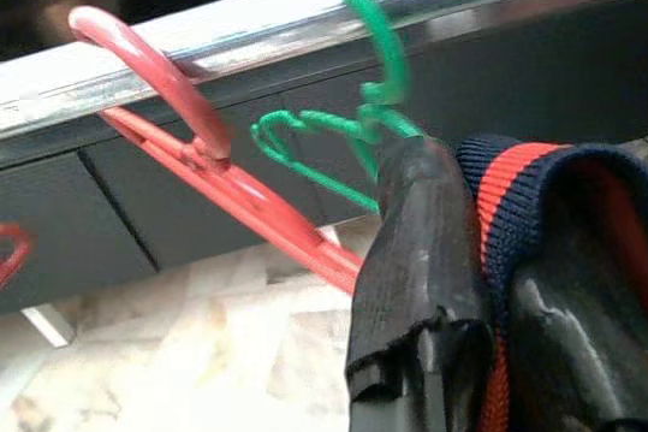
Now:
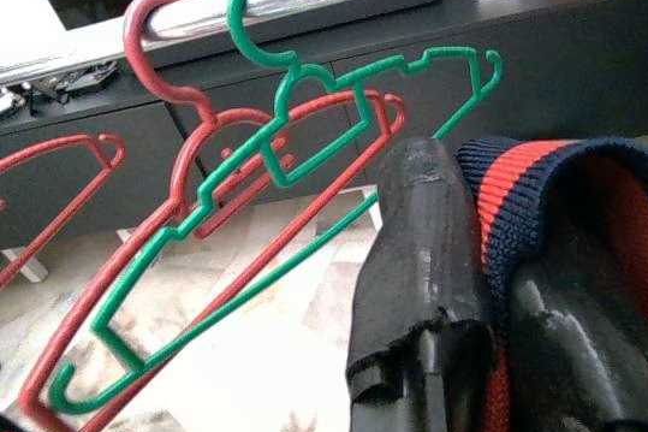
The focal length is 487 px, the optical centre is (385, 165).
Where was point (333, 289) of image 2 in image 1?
[298, 347]
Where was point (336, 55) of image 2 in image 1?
[281, 88]
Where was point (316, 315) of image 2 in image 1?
[280, 380]
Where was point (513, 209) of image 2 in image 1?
on the gripper
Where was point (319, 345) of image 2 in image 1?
[288, 416]
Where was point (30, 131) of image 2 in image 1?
out of view
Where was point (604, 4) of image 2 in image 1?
[561, 19]
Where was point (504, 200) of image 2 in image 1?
on the gripper
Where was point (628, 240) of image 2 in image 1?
on the gripper
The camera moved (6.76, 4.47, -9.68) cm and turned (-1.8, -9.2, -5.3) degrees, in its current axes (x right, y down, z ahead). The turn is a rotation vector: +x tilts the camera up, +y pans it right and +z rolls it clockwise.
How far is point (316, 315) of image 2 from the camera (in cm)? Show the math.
Match in image 1: (280, 380)
Lens distortion: small
Without the rotation = (280, 380) rotated by (1.8, 9.2, 5.3) degrees = (343, 350)
Parallax in y = 350 − 315 = 35 px
Pixels from centre = 350 − 165 = 185 px
Depth = (focal length × move down − pixels from centre × move ahead) / parallax = (487 × 4.47 − 185 × (-9.68)) / 35 = (2176.89 − (-1790.8)) / 35 = 3967.69 / 35 = 113.4 cm
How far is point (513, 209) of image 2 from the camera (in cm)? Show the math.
Match in image 1: it moves with the camera, so can't triangulate
Estimated depth ≈ 6.2 cm
